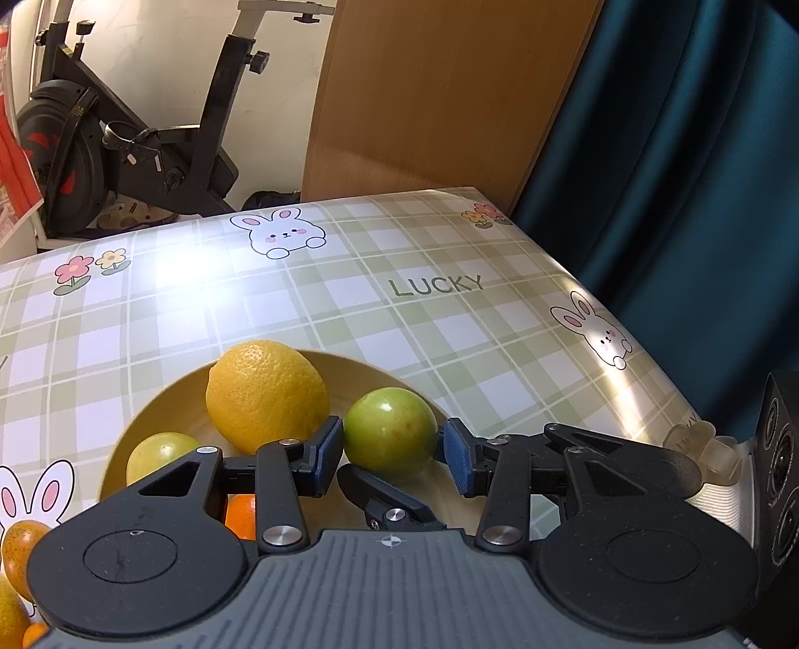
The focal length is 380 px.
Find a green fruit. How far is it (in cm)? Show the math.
Location: (389, 427)
Edge pixels: (349, 410), (433, 453)
Size in pixels = sqrt((433 - 349)^2 + (453 - 410)^2) = 94 px
True size: about 3.8 cm
Distance from the camera = focal length * true size / size in pixels = 380 * 3.8 / 94 = 15.4 cm
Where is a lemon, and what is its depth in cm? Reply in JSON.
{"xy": [264, 393], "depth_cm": 15.0}
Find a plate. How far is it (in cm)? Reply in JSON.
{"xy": [179, 409], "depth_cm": 16.7}
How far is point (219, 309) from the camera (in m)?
0.243
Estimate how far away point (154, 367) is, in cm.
19.9
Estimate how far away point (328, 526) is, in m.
0.163
